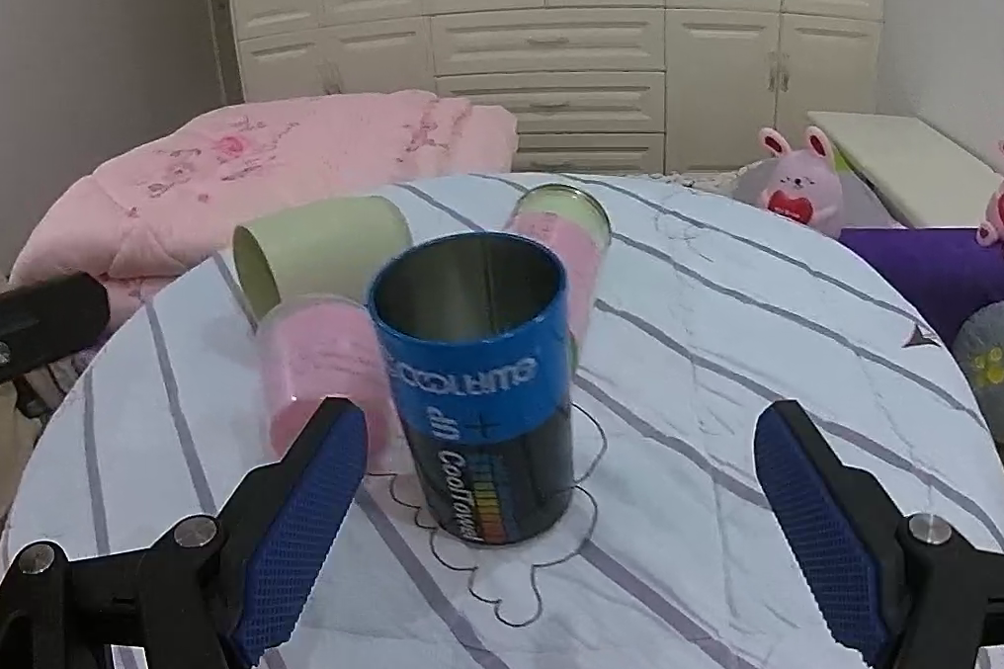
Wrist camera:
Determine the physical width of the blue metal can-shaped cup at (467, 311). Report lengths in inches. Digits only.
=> 2.3
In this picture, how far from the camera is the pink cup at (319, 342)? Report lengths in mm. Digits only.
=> 253
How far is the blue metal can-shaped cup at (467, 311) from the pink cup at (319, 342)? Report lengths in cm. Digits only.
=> 7.6
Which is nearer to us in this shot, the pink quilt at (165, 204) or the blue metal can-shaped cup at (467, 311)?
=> blue metal can-shaped cup
